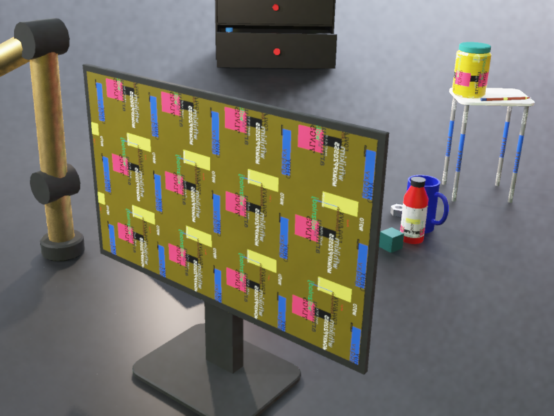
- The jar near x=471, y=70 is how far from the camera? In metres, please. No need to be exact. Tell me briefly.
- The depth at the jar near x=471, y=70 is 1.6 m.
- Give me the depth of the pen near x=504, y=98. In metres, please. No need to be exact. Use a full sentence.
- From the viewpoint of this photo, the pen near x=504, y=98 is 1.6 m away.
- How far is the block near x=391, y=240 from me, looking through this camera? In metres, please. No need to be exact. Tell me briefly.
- The block near x=391, y=240 is at a depth of 1.4 m.
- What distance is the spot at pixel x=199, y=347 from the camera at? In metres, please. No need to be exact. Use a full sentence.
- The camera is separated from the spot at pixel x=199, y=347 by 1.1 m.
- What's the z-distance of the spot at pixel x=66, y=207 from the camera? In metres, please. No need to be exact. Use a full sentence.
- Along the camera's viewing axis, the spot at pixel x=66, y=207 is 1.3 m out.
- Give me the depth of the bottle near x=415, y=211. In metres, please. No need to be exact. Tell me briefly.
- The bottle near x=415, y=211 sits 1.4 m from the camera.
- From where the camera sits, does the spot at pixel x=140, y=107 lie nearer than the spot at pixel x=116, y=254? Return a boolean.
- True
